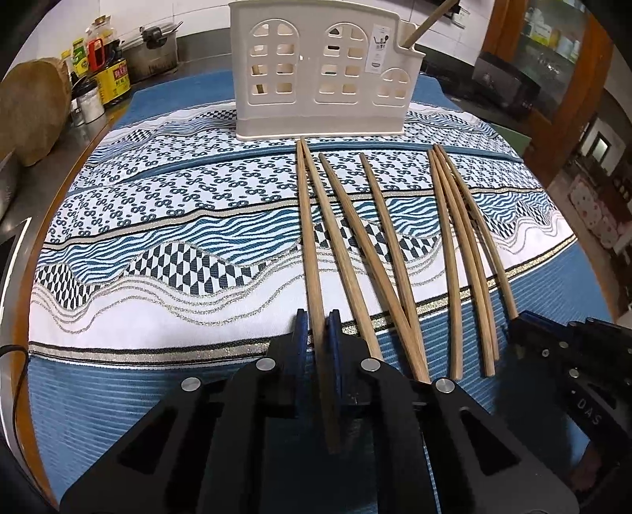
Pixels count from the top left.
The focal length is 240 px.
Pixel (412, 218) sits 0.18 meters from the camera.
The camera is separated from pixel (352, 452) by 0.09 meters.
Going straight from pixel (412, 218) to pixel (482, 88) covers 1.08 meters.
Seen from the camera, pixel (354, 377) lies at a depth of 0.08 meters.
